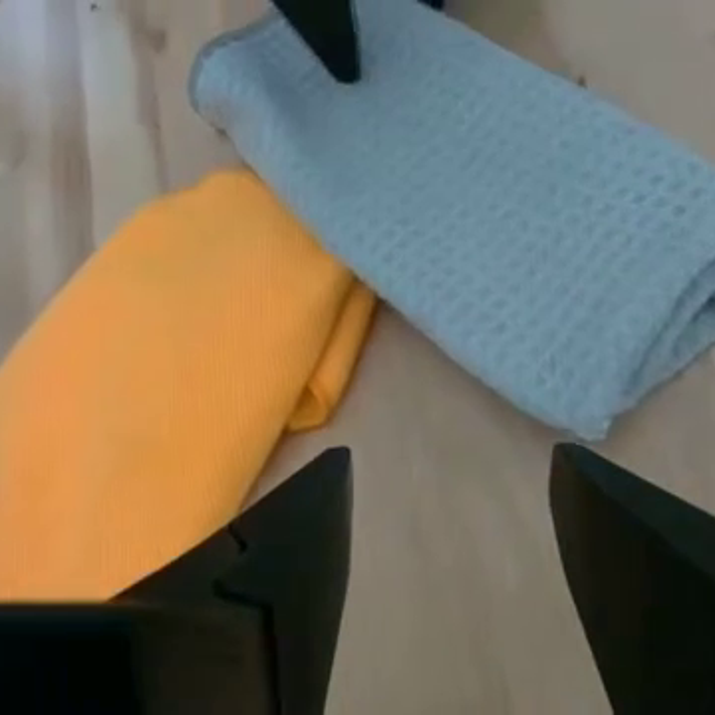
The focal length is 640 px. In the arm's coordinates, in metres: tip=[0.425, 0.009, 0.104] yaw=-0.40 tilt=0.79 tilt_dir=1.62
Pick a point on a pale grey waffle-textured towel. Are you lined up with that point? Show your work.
Pale grey waffle-textured towel: pixel (529, 219)
Spot straight below the gripper: (558, 523)
Error right in the picture ≈ 0.002 m
Error up in the picture ≈ 0.098 m
Picture right, in the arm's axes = (cos(yaw), sin(yaw)) = (cos(-0.40), sin(-0.40)) = (0.921, -0.389)
Picture up, in the arm's axes = (-sin(yaw), cos(yaw)) = (0.389, 0.921)
Move = error right × picture right + error up × picture up = 0.002 × (0.921, -0.389) + 0.098 × (0.389, 0.921) = (0.040, 0.089) m
New position = tip + move = (0.425, 0.009) + (0.040, 0.089) = (0.465, 0.098) m
Distance to move = √(0.040² + 0.089²) = 0.098 m
Lined up (within 0.02 m)? 0.098 ≥ 0.02, so no
